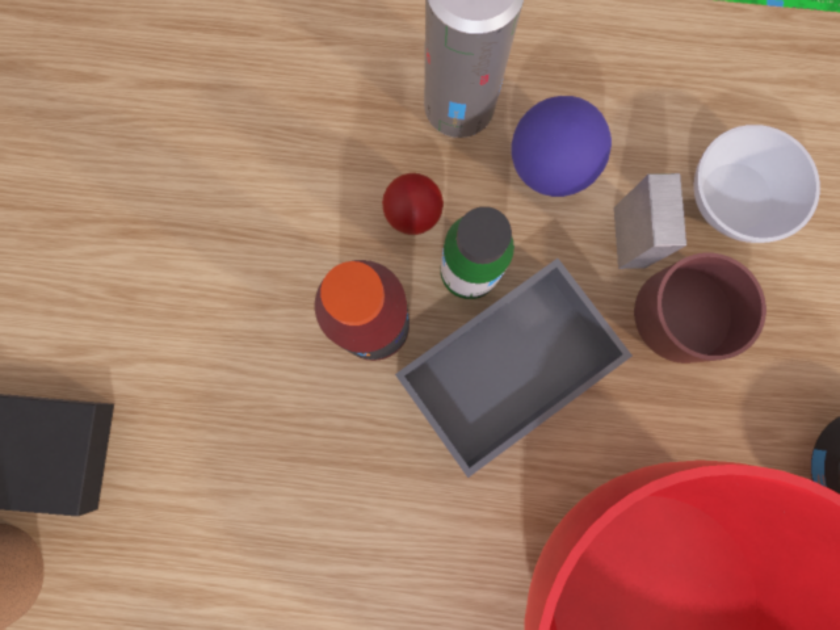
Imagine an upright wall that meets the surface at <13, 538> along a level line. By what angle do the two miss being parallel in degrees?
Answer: 4 deg
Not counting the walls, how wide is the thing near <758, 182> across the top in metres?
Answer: 0.078 meters
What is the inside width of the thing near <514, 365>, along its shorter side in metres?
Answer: 0.072 meters
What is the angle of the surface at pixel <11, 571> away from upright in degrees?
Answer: 4 deg
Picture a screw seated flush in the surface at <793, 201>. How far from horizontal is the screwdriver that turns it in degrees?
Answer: 28 deg
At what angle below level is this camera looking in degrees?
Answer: 82 deg
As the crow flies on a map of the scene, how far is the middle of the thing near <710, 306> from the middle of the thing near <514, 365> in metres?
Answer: 0.133 meters
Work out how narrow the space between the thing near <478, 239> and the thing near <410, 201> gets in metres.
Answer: 0.016 meters
